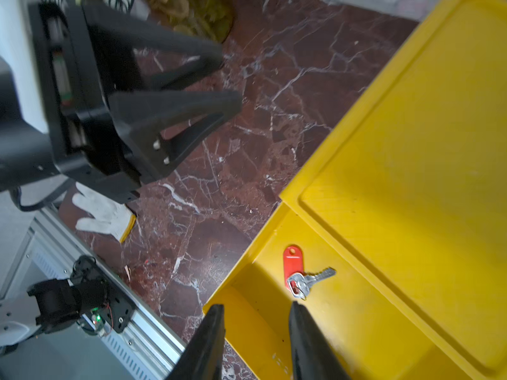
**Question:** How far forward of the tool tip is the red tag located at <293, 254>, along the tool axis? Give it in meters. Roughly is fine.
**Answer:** Approximately 0.13 m

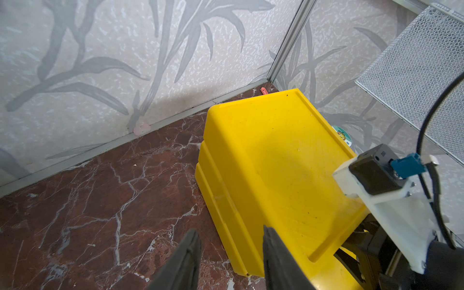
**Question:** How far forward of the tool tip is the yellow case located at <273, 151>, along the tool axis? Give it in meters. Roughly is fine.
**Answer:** Approximately 0.12 m

